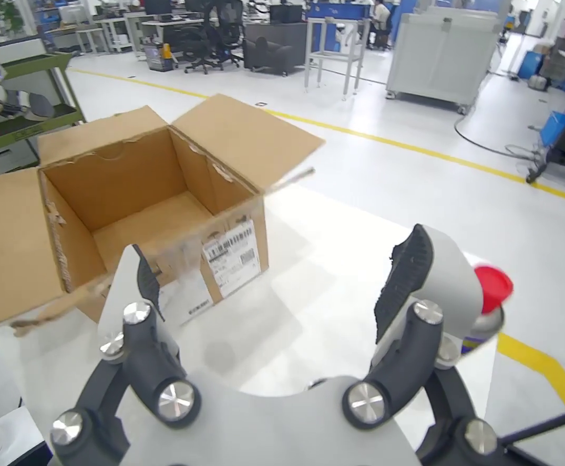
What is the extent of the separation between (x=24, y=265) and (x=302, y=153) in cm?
34.0

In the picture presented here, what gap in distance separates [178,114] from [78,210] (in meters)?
2.556

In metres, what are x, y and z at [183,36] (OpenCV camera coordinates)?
(-1.615, -3.182, 3.885)

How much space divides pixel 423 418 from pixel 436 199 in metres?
1.587

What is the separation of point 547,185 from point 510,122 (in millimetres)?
1313

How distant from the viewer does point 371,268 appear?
0.436m

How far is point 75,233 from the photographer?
15.13 inches

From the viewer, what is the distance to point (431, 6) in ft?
7.893

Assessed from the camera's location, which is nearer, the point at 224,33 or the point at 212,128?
the point at 212,128

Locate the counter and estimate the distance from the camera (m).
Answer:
[322, 257], 0.455 m

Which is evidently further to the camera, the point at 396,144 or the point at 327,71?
the point at 327,71

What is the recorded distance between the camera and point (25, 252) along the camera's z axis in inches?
10.07

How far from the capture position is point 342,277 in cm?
42.5

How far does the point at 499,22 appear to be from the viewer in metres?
2.060

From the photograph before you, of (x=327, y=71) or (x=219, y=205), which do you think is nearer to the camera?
(x=219, y=205)

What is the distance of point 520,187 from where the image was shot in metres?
1.664

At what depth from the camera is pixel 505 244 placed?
127.9cm

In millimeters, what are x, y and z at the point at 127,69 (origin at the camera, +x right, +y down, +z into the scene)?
(-2599, -2732, 4008)

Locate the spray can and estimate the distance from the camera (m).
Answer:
(490, 288), 0.186 m
